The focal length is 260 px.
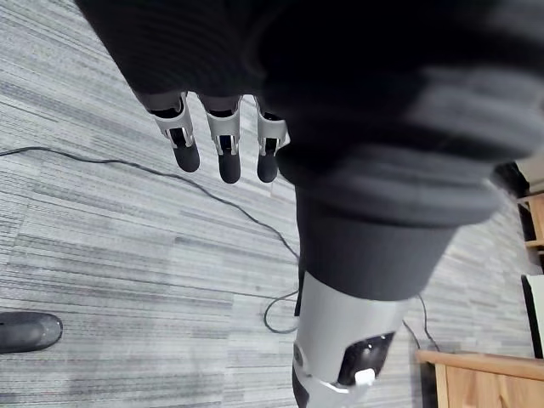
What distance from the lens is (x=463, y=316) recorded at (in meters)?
1.29

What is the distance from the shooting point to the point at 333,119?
0.05 meters

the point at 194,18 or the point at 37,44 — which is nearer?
the point at 194,18

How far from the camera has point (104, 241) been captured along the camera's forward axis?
0.56m

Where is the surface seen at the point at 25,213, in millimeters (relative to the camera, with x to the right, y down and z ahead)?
(-490, 4, 498)

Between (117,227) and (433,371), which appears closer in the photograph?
(117,227)

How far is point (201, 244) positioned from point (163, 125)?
0.56 meters

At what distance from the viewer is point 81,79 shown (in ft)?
1.99

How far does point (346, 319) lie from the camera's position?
62 millimetres

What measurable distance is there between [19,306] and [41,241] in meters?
0.12

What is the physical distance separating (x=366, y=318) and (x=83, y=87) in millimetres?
792

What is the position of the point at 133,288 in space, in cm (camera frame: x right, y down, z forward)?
(-31.6, 16.7, 56.3)

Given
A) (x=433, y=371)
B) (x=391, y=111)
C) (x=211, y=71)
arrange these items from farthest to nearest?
(x=433, y=371), (x=211, y=71), (x=391, y=111)

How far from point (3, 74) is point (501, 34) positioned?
82.7 cm

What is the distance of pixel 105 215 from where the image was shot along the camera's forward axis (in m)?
0.57

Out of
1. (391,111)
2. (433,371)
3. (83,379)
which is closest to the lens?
(391,111)

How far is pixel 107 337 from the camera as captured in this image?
520mm

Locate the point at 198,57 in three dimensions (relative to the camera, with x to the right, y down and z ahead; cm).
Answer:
(-2.1, -4.0, 6.6)

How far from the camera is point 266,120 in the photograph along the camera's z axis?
0.14 meters

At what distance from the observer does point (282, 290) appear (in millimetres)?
766

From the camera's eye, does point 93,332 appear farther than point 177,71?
Yes

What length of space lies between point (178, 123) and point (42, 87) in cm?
66.9

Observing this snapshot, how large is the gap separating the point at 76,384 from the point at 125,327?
0.12m
